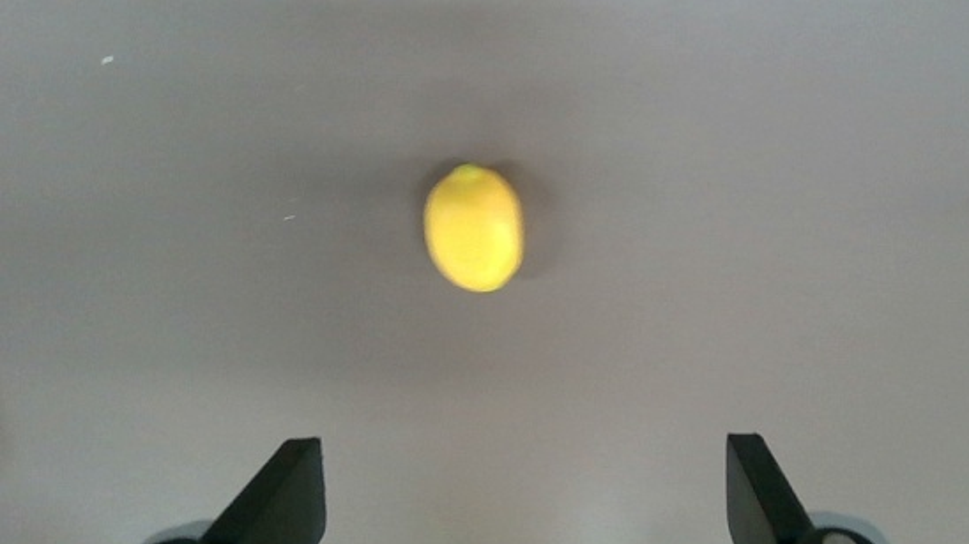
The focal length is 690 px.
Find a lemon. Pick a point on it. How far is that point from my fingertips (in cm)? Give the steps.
Where the fingertips would meet: pixel (525, 447), depth ≈ 16.4 cm
Lemon: pixel (473, 212), depth ≈ 44.1 cm
Ahead = object depth − fingertip depth = 44.1 − 16.4 = 27.7 cm
Right of the fingertips ≈ -5.2 cm
Down from the fingertips ≈ -5.1 cm
Distance = √(ahead² + right² + down²) = √(27.7² + (-5.2)² + (-5.1)²) = 28.6 cm
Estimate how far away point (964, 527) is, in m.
0.58
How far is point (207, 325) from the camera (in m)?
0.54
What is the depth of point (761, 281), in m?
0.51
